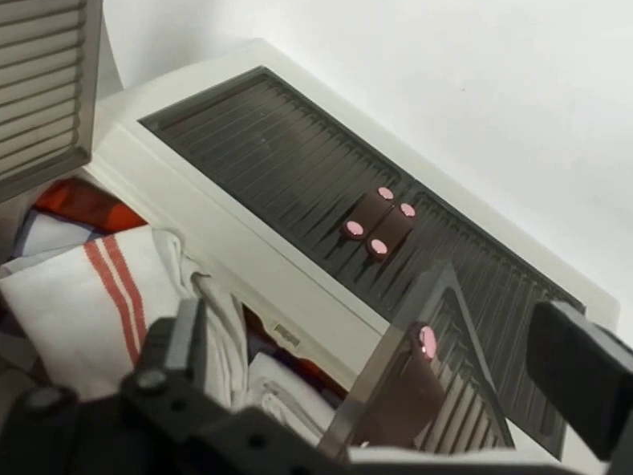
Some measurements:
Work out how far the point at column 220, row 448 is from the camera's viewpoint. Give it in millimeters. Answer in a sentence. The estimated depth of the point at column 220, row 448 from the camera is 89 mm.
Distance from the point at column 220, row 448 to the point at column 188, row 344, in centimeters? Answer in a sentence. The vector from the point at column 188, row 344 to the point at column 220, row 448 has a length of 4.3 cm.
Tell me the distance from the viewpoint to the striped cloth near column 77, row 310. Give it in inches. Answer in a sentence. Along the camera's viewing axis, the striped cloth near column 77, row 310 is 16.8 in out.
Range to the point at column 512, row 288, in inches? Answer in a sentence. From where the picture was taken, the point at column 512, row 288 is about 21.4 in away.
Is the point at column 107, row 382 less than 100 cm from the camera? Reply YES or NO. YES
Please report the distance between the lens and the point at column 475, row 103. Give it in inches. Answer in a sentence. The point at column 475, row 103 lies at roughly 23.1 in from the camera.
